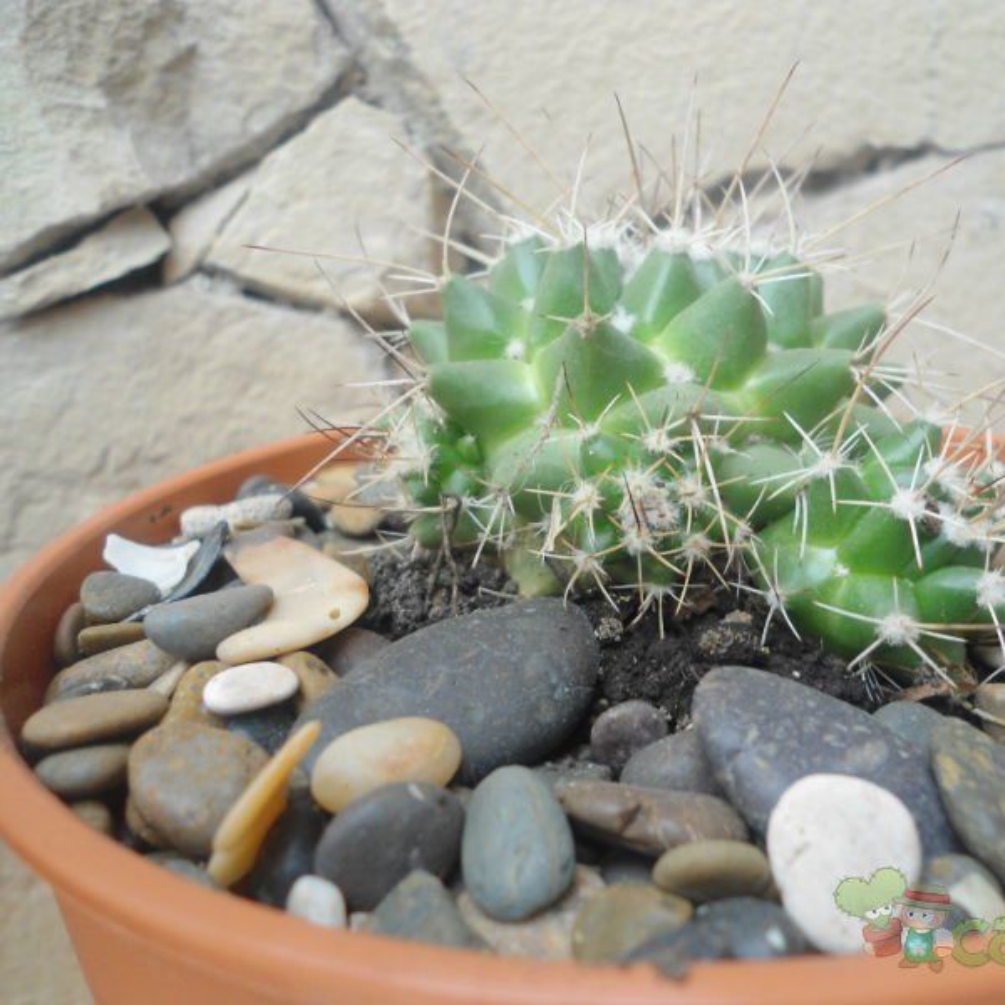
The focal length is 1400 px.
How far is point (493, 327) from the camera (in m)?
0.17
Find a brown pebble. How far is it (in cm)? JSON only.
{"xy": [92, 719], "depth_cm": 15.1}
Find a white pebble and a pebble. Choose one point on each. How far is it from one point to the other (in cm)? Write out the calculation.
White pebble: pixel (836, 851), depth ~ 13.3 cm
Pebble: pixel (479, 682), depth ~ 15.7 cm
Difference across the image ~ 3.9 cm
Depth difference = 15.7 - 13.3 = 2.4 cm
Distance = sqrt(difference across the image**2 + depth difference**2) = sqrt(3.9**2 + 2.4**2) = 4.6 cm
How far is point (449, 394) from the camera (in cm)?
16.6
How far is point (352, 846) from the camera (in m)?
0.13
